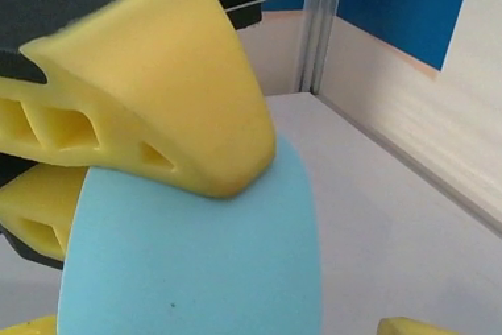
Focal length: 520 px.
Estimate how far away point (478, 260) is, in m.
0.558
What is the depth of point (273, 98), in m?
0.873
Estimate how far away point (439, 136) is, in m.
0.699
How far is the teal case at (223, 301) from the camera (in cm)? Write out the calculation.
Physical span ≈ 3.8 cm
Endpoints: (58, 325), (320, 287)
Span in the image = √((320 - 58)² + (325 - 287)²) = 265 px
Distance from the camera = focal length × physical span / span in the image = 520 × 3.8 / 265 = 7.5 cm
